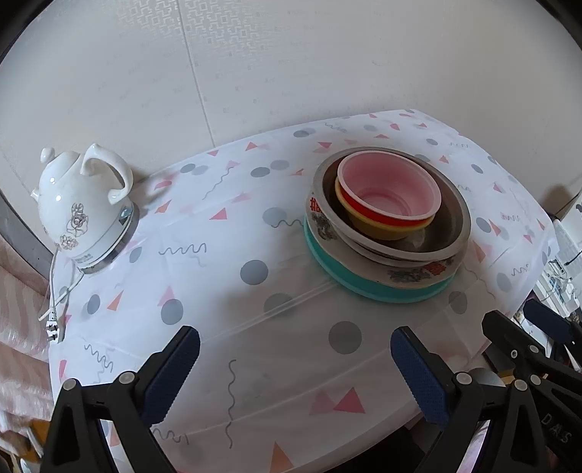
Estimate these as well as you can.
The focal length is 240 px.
Relative to the camera, pixel (311, 345) sits at a depth of 7.7 in.
Pixel (305, 152) is at a depth of 15.4 in.
The estimated depth of pixel (194, 373) from the camera is 7.1 in.
In terms of distance to the camera, between pixel (189, 268) and pixel (321, 129) the larger belongs to pixel (321, 129).
In camera coordinates, pixel (423, 392) has a depth of 2.5 in.
